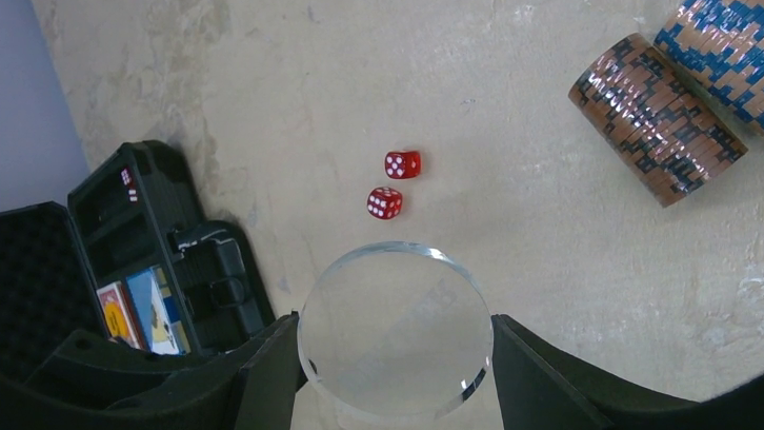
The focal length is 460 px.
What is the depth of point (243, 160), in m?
0.417
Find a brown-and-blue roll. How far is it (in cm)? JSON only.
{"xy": [761, 53], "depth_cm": 16.2}
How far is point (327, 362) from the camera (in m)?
0.141
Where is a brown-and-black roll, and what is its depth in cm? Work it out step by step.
Pixel: (657, 120)
Edges: (600, 56), (708, 182)
Size in pixels = √((708 - 600)² + (182 - 56)²) = 166 px
True size ≈ 6.8 cm
Distance from the camera = focal length · true size / size in pixels = 460 · 6.8 / 166 = 18.8 cm
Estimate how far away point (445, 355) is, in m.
0.141
